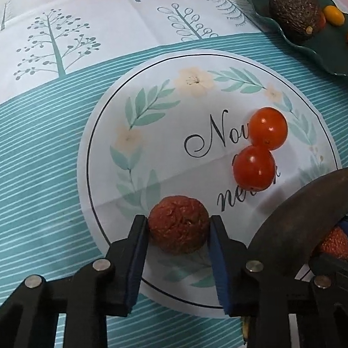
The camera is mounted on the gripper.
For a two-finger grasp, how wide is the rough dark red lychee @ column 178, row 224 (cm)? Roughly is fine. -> A grasp on the rough dark red lychee @ column 178, row 224 requires a jaw opening of about 3 cm.
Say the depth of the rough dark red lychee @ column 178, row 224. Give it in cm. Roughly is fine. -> The camera sees the rough dark red lychee @ column 178, row 224 at a depth of 11 cm.
